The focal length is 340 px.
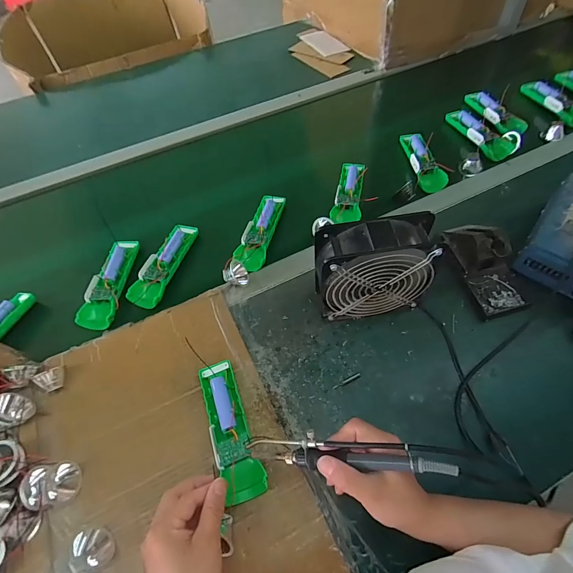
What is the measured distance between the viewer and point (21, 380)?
443 millimetres

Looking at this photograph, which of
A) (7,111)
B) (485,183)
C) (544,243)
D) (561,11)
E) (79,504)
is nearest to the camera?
(79,504)

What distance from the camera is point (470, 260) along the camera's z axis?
1.506 feet

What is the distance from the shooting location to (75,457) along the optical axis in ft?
1.339

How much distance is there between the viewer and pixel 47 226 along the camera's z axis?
0.749 meters

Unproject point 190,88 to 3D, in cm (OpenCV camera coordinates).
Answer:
(-21.9, -45.6, 82.6)

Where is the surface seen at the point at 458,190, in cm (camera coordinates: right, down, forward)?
(30.2, -16.6, 59.0)

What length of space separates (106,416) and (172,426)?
87 millimetres

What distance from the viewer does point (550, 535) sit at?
0.267m

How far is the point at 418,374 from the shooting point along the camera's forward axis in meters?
0.429

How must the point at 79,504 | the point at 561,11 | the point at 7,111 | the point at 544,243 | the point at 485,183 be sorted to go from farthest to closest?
the point at 7,111 > the point at 561,11 > the point at 485,183 > the point at 544,243 > the point at 79,504

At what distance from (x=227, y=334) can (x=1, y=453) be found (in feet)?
0.885

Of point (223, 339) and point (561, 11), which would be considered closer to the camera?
point (223, 339)

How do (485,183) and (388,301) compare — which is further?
(485,183)

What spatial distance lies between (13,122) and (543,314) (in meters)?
1.118

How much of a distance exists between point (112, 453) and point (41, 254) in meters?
0.522

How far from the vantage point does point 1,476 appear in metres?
0.367

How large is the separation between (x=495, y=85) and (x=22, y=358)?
0.944 m

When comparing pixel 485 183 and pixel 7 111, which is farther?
pixel 7 111

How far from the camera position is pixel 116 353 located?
47.8cm

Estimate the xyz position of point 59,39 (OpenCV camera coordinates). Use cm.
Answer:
(-68.5, -74.5, 111.1)

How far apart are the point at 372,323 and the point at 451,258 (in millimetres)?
150

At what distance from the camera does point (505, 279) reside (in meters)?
0.464
